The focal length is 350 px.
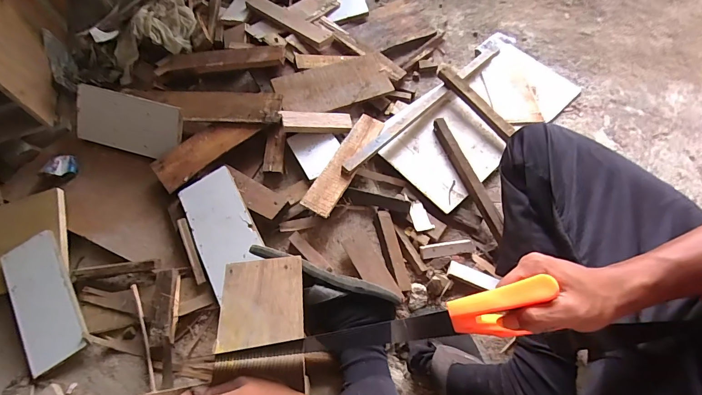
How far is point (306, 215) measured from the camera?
75.5 cm

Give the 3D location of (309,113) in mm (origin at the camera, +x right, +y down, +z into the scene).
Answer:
(-98, -199, 836)

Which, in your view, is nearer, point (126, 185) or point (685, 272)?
point (685, 272)

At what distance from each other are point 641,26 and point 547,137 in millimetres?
851

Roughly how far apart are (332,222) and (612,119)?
2.487 feet

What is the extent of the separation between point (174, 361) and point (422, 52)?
3.153 ft

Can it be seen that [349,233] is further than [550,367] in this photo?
Yes

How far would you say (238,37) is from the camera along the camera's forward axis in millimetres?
1058

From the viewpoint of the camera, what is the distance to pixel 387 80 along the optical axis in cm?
92.5

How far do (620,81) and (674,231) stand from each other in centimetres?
70.9

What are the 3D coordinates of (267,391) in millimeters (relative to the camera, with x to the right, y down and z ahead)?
(-86, 200, 366)

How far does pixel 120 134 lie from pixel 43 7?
52.5cm

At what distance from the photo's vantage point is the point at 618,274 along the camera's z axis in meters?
0.334

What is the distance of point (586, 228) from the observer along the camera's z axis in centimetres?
48.5

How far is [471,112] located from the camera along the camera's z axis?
0.889 m

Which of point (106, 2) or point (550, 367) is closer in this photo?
point (550, 367)

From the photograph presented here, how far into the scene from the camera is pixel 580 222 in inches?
19.39

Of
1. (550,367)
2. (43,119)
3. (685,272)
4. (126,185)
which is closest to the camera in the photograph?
(685,272)

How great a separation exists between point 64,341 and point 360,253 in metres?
0.567

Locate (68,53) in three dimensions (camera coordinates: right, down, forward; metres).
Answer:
(-0.817, -0.415, 1.027)

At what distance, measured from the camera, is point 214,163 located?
0.792 m

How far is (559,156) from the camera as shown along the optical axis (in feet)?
1.801

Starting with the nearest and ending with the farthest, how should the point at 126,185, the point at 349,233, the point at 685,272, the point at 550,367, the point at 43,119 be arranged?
the point at 685,272 → the point at 550,367 → the point at 349,233 → the point at 126,185 → the point at 43,119
